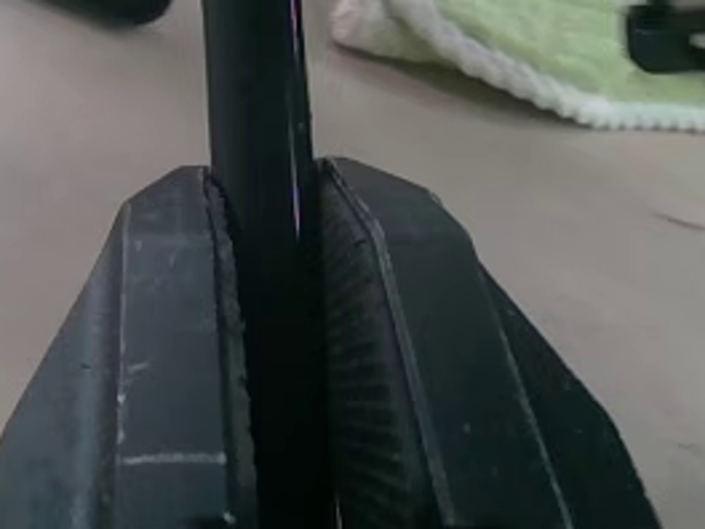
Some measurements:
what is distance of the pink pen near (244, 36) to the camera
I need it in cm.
9.3 centimetres
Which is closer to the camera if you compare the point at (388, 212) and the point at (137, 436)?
The point at (137, 436)
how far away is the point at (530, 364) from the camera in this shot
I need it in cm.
7.1 centimetres
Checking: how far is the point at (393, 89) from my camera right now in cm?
33.4 centimetres
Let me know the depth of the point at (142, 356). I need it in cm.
6.7 centimetres
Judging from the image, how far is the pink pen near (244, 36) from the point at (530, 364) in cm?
4.0 centimetres
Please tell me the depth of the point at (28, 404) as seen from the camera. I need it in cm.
6.8 centimetres
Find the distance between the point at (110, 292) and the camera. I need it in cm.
7.5 centimetres
